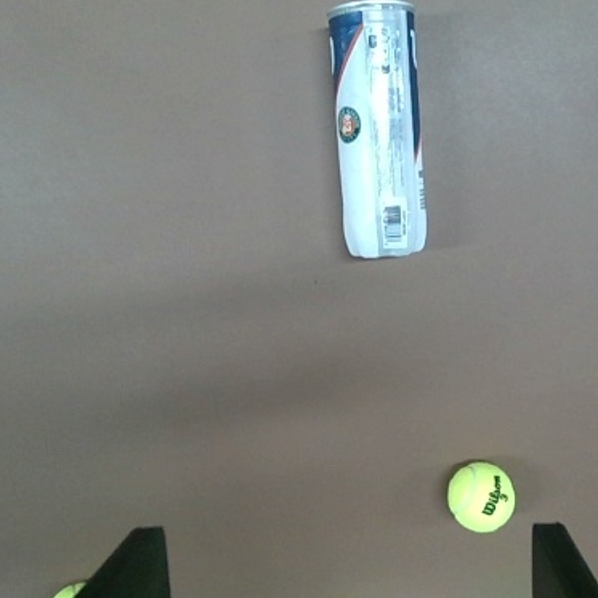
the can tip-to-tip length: 20.8 centimeters.
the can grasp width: 7.0 centimeters.
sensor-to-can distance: 50.1 centimeters.
